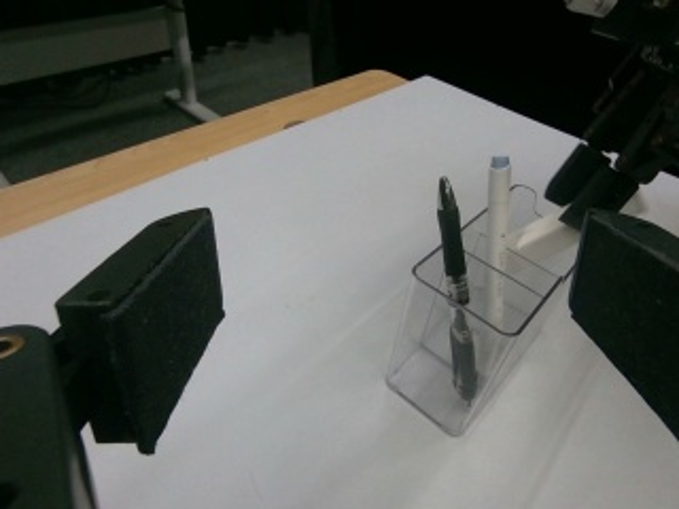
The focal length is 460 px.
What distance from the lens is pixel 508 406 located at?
297mm

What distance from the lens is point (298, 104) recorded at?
64.5 centimetres

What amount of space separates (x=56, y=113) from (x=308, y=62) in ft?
4.096

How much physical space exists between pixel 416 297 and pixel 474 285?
0.153 feet

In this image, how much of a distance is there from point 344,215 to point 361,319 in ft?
0.413

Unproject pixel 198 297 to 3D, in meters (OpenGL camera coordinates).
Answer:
(-0.028, -0.009, -0.093)

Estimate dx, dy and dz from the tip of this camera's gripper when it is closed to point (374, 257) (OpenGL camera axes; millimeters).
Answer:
(20, -7, -288)

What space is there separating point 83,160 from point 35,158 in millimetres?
165

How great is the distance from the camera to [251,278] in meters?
0.367

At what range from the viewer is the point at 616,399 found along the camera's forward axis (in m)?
0.304

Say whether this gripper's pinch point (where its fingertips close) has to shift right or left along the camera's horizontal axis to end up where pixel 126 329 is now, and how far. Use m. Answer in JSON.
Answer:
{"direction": "left", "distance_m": 0.042}

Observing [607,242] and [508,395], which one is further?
[508,395]

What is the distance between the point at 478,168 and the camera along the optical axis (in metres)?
0.516

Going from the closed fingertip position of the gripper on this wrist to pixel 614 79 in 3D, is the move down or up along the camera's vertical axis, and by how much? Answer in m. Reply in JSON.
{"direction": "up", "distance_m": 0.106}

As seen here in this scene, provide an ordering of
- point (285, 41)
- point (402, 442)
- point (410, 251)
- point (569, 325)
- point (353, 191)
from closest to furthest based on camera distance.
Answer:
point (402, 442) < point (569, 325) < point (410, 251) < point (353, 191) < point (285, 41)

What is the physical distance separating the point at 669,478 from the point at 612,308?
262 millimetres

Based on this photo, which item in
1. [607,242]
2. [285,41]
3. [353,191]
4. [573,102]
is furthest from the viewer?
[285,41]

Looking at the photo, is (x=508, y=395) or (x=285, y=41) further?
(x=285, y=41)

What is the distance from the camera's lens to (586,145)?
0.286 m

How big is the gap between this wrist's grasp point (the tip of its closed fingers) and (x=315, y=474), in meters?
0.199

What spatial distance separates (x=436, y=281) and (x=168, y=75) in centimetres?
237.8

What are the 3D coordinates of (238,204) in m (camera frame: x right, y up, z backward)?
(-0.093, 0.047, -0.437)

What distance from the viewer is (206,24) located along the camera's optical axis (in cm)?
240.9

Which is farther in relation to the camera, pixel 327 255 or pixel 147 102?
pixel 147 102

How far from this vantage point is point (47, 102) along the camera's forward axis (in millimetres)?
1999

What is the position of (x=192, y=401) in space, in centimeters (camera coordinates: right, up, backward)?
(-9.0, -9.0, -28.7)

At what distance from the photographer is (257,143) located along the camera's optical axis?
1.713 ft
